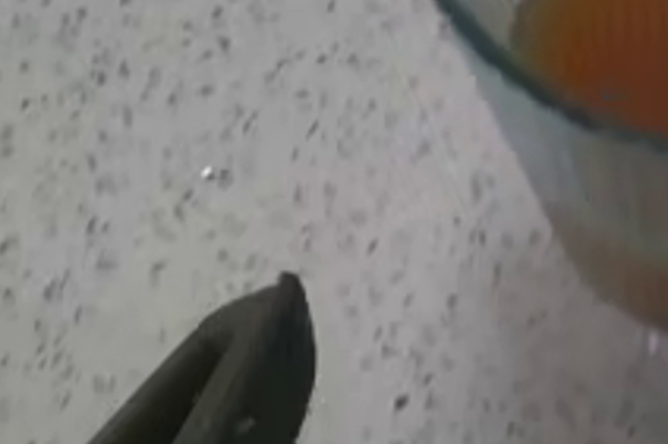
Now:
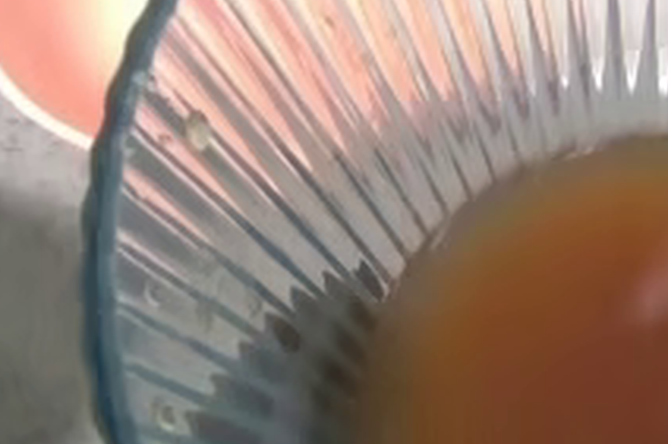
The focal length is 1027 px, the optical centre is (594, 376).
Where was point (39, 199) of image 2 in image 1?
out of view
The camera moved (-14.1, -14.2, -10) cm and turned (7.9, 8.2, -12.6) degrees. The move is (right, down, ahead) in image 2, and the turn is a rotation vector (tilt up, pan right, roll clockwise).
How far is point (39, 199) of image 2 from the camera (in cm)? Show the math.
In image 1: out of view, so can't triangulate
Depth ≈ 34.4 cm
